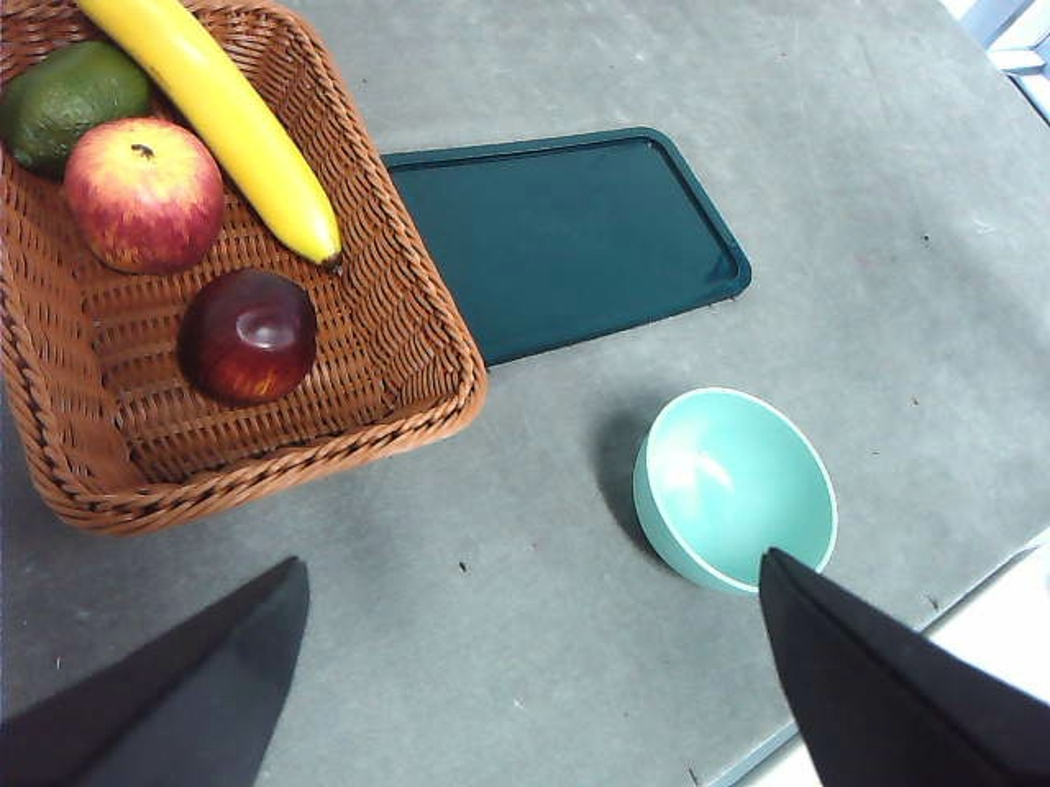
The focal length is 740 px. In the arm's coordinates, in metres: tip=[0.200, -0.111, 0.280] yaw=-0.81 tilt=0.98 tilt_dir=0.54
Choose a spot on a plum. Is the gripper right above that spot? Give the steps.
Plum: at (246, 336)
Where the gripper would land: (362, 773)
Gap right in the image ≈ -0.080 m
Gap up in the image ≈ 0.164 m
Image right, in the arm's axes = (cos(yaw), sin(yaw)) = (cos(-0.81), sin(-0.81)) = (0.689, -0.724)
Image up, in the arm's axes = (-sin(yaw), cos(yaw)) = (0.724, 0.689)
Move = gap right · image right + gap up · image up = -0.080 · (0.689, -0.724) + 0.164 · (0.724, 0.689) = (0.064, 0.171) m
Goal = tip + move = (0.200, -0.111) + (0.064, 0.171) = (0.264, 0.060) m
Distance to move = √(0.064² + 0.171²) = 0.183 m
Lined up (within 0.02 m)? 0.183 ≥ 0.02, so no
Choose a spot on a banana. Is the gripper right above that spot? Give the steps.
Banana: at (222, 115)
Where the gripper would land: (362, 773)
Gap right in the image ≈ -0.118 m
Gap up in the image ≈ 0.297 m
Image right, in the arm's axes = (cos(yaw), sin(yaw)) = (cos(-0.81), sin(-0.81)) = (0.689, -0.724)
Image up, in the arm's axes = (-sin(yaw), cos(yaw)) = (0.724, 0.689)
Move = gap right · image right + gap up · image up = -0.118 · (0.689, -0.724) + 0.297 · (0.724, 0.689) = (0.134, 0.290) m
Goal = tip + move = (0.200, -0.111) + (0.134, 0.290) = (0.334, 0.179) m
Distance to move = √(0.134² + 0.290²) = 0.319 m
Lined up (within 0.02 m)? 0.319 ≥ 0.02, so no
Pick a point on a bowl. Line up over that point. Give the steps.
Bowl: at (737, 487)
Where the gripper would land: (362, 773)
Gap right in the image ≈ 0.211 m
Gap up in the image ≈ 0.165 m
Image right, in the arm's axes = (cos(yaw), sin(yaw)) = (cos(-0.81), sin(-0.81)) = (0.689, -0.724)
Image up, in the arm's axes = (-sin(yaw), cos(yaw)) = (0.724, 0.689)
Move = gap right · image right + gap up · image up = 0.211 · (0.689, -0.724) + 0.165 · (0.724, 0.689) = (0.265, -0.039) m
Goal = tip + move = (0.200, -0.111) + (0.265, -0.039) = (0.465, -0.150) m
Distance to move = √(0.265² + (-0.039)²) = 0.268 m
Lined up before the move (within 0.02 m)? 0.268 ≥ 0.02, so no
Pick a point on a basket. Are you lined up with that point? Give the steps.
Basket: at (419, 395)
Where the gripper would land: (362, 773)
Gap right in the image ≈ 0.003 m
Gap up in the image ≈ 0.173 m
Image right, in the arm's axes = (cos(yaw), sin(yaw)) = (cos(-0.81), sin(-0.81)) = (0.689, -0.724)
Image up, in the arm's axes = (-sin(yaw), cos(yaw)) = (0.724, 0.689)
Move = gap right · image right + gap up · image up = 0.003 · (0.689, -0.724) + 0.173 · (0.724, 0.689) = (0.127, 0.117) m
Goal = tip + move = (0.200, -0.111) + (0.127, 0.117) = (0.327, 0.006) m
Distance to move = √(0.127² + 0.117²) = 0.173 m
Lined up (within 0.02 m)? 0.173 ≥ 0.02, so no
